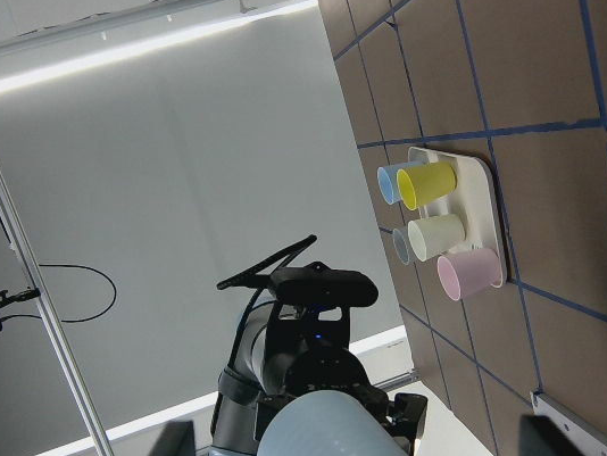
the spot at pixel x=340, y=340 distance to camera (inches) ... 16.7
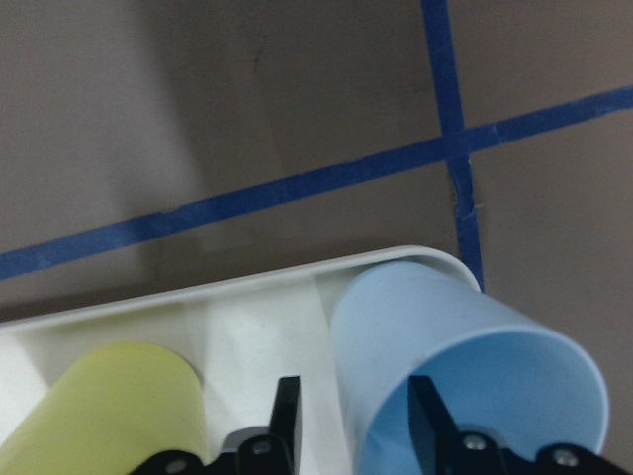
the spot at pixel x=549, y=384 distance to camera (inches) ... 6.2
